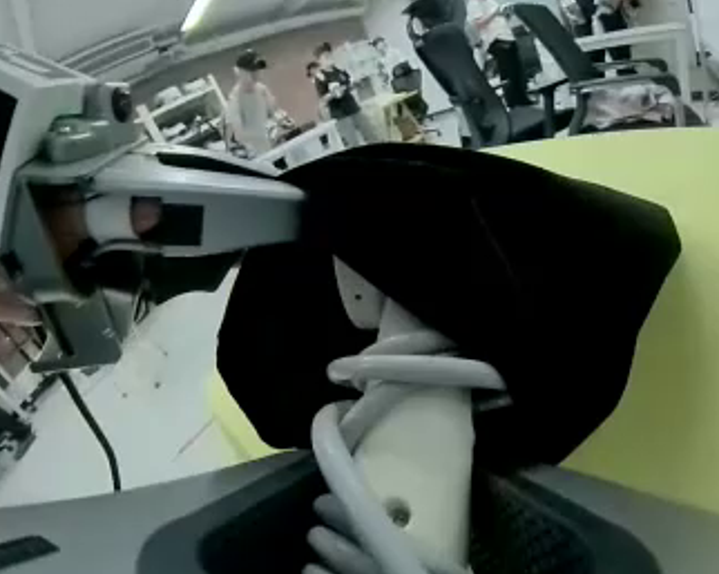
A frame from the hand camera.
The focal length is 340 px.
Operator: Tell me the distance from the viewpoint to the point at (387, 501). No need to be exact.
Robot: 0.08 metres.
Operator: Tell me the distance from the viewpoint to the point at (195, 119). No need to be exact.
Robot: 4.05 metres.
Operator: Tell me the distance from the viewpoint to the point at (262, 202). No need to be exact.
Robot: 0.14 metres.
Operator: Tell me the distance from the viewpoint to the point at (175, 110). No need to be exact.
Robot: 3.88 metres.
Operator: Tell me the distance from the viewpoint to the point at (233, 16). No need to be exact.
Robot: 4.05 metres.
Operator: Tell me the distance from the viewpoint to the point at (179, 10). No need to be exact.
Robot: 3.20 metres.
